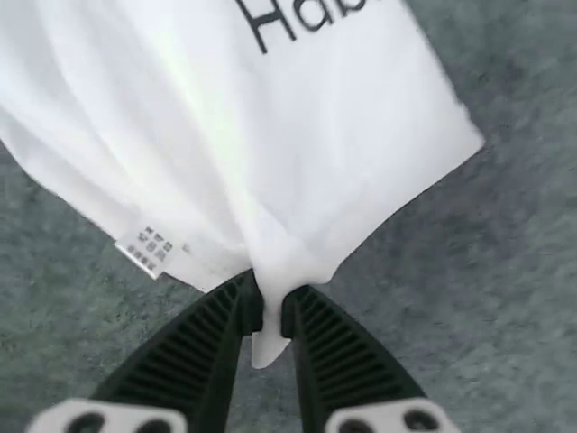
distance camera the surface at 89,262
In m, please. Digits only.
0.165
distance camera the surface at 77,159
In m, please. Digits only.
0.144
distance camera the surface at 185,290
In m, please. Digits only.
0.177
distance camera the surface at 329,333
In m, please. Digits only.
0.102
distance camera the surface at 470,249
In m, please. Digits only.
0.201
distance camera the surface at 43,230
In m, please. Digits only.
0.158
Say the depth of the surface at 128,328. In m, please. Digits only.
0.177
